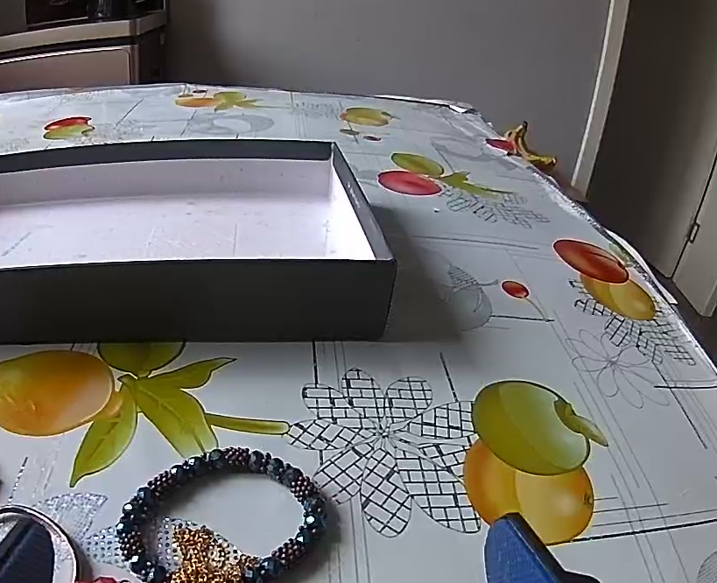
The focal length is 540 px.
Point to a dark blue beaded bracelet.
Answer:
(223,516)

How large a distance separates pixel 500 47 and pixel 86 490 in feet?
5.252

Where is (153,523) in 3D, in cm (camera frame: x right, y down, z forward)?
(-6.4, 7.3, 15.0)

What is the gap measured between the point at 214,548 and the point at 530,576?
0.100 metres

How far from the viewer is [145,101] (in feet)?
1.960

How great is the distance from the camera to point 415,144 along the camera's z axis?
53.1 centimetres

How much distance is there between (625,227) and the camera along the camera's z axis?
2155 millimetres

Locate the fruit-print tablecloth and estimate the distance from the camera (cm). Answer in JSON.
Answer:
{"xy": [534, 415], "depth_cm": 22.0}

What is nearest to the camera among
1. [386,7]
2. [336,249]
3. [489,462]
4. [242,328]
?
[489,462]

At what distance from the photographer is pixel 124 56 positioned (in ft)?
3.389

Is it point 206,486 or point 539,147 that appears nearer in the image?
point 206,486

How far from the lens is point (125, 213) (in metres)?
0.323

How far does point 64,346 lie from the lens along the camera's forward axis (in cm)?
21.4

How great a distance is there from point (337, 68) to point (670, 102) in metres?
1.395

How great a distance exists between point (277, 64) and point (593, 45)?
95.9 centimetres

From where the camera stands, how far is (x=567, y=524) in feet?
0.568

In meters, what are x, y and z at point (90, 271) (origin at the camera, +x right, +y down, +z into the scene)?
(-0.106, -0.010, 0.198)

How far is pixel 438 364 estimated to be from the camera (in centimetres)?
24.0

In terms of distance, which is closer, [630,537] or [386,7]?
[630,537]
